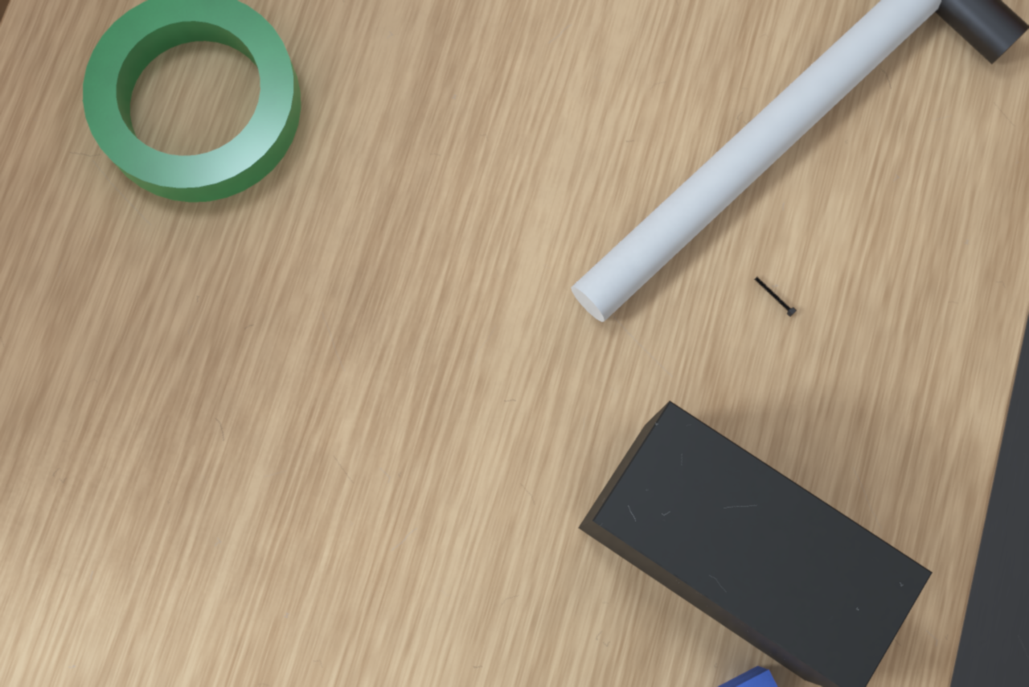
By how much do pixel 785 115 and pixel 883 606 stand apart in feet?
0.853

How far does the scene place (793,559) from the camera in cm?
50.3

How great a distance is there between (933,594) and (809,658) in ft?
0.422

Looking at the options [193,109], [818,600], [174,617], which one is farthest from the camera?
[193,109]

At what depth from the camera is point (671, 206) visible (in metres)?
0.602

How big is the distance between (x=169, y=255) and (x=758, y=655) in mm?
371

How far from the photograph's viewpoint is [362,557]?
588 millimetres

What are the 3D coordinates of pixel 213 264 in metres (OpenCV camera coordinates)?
(-0.161, -0.042, 0.616)

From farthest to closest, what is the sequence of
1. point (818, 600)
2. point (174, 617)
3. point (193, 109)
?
point (193, 109), point (174, 617), point (818, 600)

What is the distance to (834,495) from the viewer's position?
0.598 metres

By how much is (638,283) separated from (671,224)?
0.035 m

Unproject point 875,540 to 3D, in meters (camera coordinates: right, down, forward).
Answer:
(0.158, 0.086, 0.505)

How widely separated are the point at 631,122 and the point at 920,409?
21.8cm

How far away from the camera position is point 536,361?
609 mm

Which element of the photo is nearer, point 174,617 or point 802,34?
point 174,617

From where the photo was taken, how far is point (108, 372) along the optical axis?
0.604m

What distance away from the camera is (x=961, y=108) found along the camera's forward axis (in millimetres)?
641

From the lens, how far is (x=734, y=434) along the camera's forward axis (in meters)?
0.603

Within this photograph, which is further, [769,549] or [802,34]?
[802,34]

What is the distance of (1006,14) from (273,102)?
0.396 metres

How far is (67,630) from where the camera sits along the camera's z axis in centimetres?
57.9

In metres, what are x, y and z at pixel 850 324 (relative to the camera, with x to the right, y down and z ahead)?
(0.180, -0.010, 0.616)
